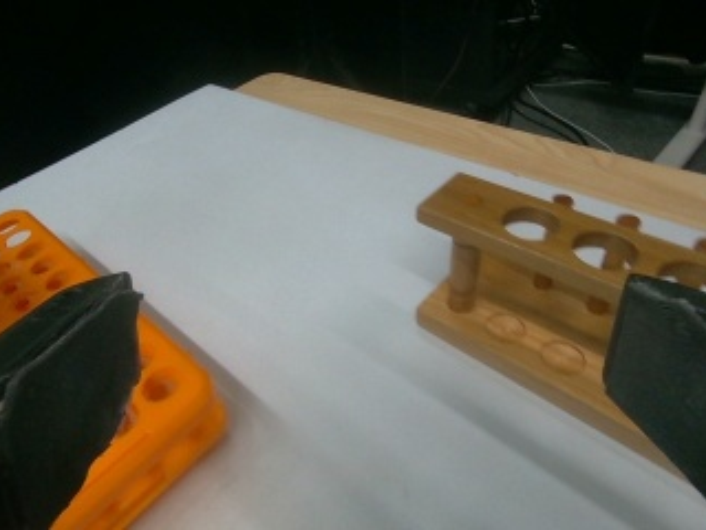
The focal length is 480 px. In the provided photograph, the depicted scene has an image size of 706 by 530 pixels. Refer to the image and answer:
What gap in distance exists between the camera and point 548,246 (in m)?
0.193

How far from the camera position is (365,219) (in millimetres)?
357

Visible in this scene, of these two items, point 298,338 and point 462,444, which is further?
point 298,338

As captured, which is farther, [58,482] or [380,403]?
[380,403]

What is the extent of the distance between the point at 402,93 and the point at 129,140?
4.077 feet

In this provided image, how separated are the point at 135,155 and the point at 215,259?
0.677ft

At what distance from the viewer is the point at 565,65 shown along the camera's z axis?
1.928 m

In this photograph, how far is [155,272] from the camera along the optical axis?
1.104 ft

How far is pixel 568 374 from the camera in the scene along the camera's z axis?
23.1cm

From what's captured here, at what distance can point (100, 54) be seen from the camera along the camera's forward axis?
0.984 metres

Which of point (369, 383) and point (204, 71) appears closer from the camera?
point (369, 383)

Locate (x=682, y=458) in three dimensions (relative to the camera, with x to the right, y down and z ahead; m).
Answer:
(0.049, 0.029, 0.075)

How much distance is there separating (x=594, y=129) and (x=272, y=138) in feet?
4.786

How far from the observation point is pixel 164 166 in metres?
0.447

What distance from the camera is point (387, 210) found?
361mm

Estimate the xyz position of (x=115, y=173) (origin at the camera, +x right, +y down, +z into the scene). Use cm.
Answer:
(-23.0, -8.9, 45.0)

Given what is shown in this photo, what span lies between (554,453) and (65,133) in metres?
1.059
